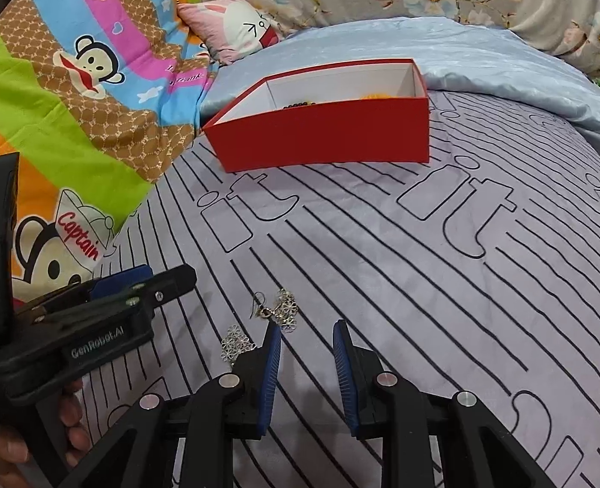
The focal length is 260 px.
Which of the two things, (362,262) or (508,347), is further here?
(362,262)

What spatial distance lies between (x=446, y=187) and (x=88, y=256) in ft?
1.42

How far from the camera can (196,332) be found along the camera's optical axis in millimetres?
175

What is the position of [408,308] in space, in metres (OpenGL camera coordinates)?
(0.065, -0.037, -0.145)

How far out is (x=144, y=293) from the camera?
0.399 ft

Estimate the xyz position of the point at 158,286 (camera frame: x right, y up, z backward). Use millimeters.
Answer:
(-80, -23, -133)

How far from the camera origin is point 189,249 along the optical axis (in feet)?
0.76

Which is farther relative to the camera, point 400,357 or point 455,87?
point 455,87

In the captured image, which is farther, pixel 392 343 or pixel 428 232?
pixel 428 232

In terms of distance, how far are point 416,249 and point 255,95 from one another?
32.0 centimetres

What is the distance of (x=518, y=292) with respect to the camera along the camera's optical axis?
0.407ft

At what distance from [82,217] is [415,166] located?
16.14 inches

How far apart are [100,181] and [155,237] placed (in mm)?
186

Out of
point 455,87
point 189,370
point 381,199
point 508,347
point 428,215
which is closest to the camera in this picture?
point 508,347

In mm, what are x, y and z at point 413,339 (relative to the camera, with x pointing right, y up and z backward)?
(64, -52, -132)

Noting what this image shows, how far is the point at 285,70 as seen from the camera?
45.3cm

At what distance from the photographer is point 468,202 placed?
17.8 cm

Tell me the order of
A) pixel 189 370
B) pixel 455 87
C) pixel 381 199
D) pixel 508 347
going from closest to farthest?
pixel 508 347 < pixel 189 370 < pixel 381 199 < pixel 455 87

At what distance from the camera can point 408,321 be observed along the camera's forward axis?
140mm

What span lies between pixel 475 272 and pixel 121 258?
340mm

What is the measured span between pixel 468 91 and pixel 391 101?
0.847 feet

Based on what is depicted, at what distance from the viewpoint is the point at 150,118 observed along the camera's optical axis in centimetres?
42.9

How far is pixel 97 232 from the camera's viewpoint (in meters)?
0.30
